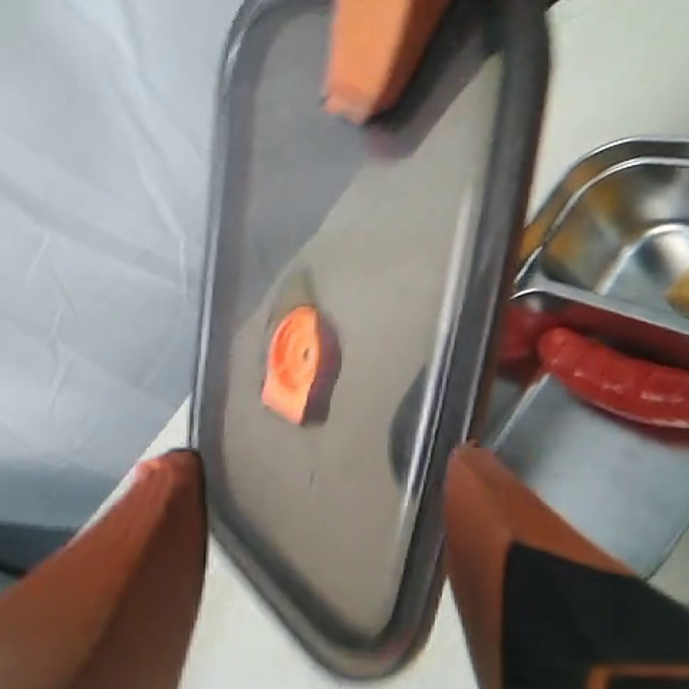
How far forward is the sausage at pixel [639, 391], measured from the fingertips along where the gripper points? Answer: 18.5 cm in the pointing direction.
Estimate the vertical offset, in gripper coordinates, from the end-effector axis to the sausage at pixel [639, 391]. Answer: It's 7.3 cm down.
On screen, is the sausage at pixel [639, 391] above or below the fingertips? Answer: In the photo, the sausage at pixel [639, 391] is above the fingertips.
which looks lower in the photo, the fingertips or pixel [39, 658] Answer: Pixel [39, 658] is lower in the photo.
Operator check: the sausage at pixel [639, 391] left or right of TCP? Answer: Right.
